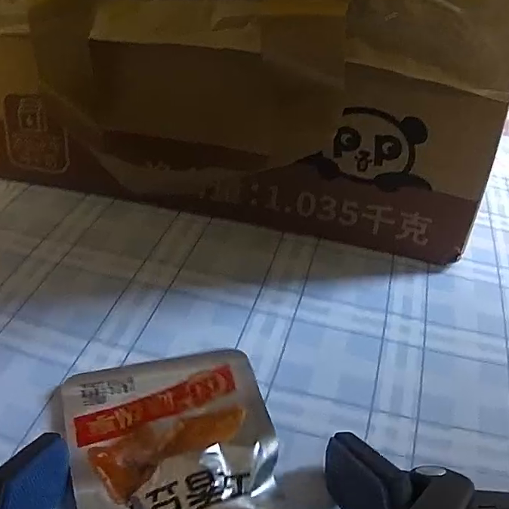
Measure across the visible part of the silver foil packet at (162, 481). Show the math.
Actual size ≈ 5.7 cm
Edges: (76, 496), (275, 463)
Size in the image = √((275 - 76)² + (496 - 463)²) = 202 px
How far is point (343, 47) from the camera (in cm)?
18.6
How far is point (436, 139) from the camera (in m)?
0.197
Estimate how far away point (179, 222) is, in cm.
25.8
